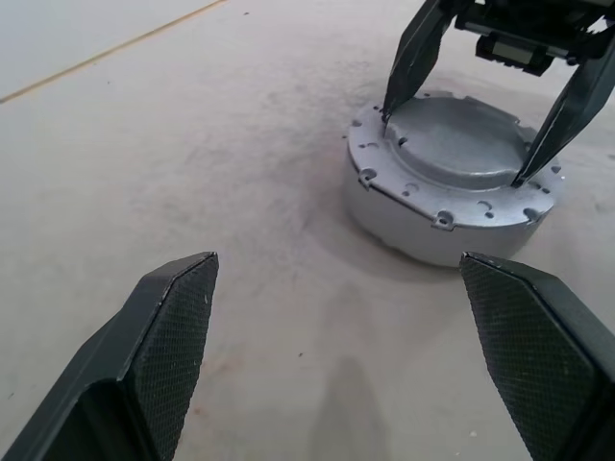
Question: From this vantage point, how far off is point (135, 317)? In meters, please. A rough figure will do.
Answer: 0.07 meters

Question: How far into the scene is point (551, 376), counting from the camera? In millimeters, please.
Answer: 65 millimeters

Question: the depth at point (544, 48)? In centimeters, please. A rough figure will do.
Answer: 17 centimeters

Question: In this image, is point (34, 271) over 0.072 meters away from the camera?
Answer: yes

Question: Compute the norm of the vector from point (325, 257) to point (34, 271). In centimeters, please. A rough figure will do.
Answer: 12 centimeters

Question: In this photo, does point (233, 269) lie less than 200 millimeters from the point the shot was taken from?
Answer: yes

